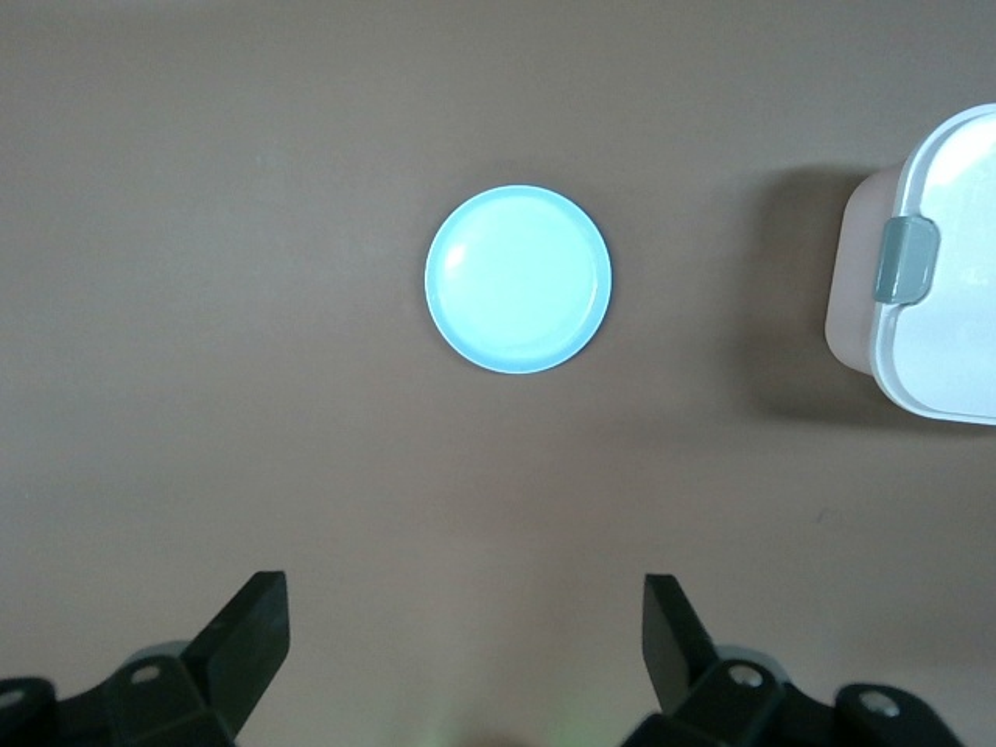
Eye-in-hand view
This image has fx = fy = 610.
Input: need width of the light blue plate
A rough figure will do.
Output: 18 centimetres.
